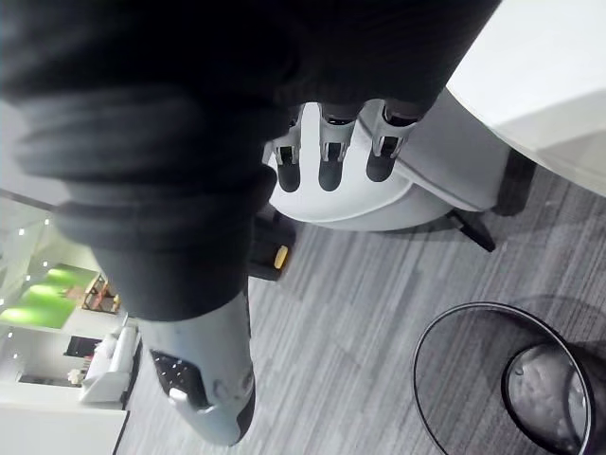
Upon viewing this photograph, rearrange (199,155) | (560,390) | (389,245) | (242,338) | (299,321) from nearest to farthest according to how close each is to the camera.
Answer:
(199,155) → (242,338) → (560,390) → (389,245) → (299,321)

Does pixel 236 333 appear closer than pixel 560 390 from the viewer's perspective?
Yes

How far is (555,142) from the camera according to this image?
193 mm

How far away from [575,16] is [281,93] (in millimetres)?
245

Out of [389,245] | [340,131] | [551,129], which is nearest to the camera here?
[340,131]

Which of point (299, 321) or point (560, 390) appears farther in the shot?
point (299, 321)

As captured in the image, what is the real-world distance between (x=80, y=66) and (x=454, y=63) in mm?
76

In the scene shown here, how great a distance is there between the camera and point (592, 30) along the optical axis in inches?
6.56

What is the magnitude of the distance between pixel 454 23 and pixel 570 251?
707 mm

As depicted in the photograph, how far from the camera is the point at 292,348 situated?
1.237m

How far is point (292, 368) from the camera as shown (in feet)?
3.903

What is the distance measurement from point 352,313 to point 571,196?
0.649 m

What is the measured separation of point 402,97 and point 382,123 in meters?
0.060

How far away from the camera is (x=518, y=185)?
0.665 m

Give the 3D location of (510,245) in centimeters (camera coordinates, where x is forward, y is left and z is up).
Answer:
(64.4, -47.7, -1.9)

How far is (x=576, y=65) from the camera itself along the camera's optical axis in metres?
0.174

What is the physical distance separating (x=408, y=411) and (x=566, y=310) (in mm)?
421

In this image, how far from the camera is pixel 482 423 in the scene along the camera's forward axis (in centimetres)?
57.0

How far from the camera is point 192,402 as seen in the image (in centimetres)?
6.3

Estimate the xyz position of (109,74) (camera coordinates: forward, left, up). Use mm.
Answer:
(36, 24, 21)

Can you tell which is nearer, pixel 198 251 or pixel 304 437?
pixel 198 251

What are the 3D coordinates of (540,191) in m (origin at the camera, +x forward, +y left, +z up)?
(0.626, -0.528, 0.097)

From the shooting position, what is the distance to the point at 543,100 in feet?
0.631
